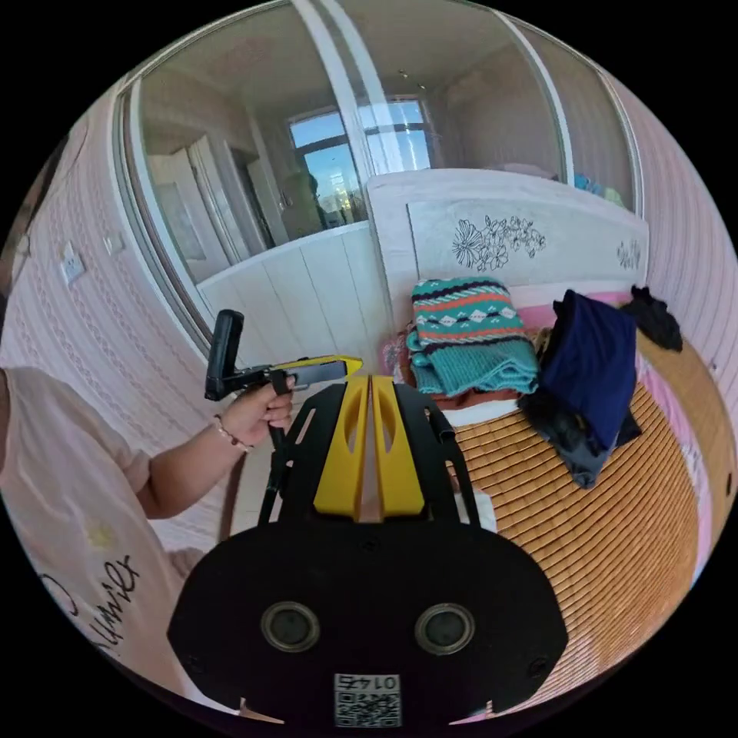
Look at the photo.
- Need depth of the surface at column 477, row 555 from the camera. In millimetres, please. Just the number.
= 39
- How far from the surface at column 557, row 457 is the surface at column 338, row 466 (millimetres)? Just the number.
= 444
- Distance of the surface at column 338, row 466 from the lens (millimetres)? Just the number.
= 70
- In this picture, how far from the camera is the surface at column 306, row 544 (millimetres)? Just the number.
= 43
- Find the depth of the surface at column 485, row 453. In millimetres, please. Just the number.
= 351
- For this image, determine the depth of the surface at column 557, row 457. In millimetres, please. Just the number.
= 296
- What is the true 3D distance from the surface at column 523, row 423 to the surface at column 310, row 489 (millimetres)? Just the number.
= 452
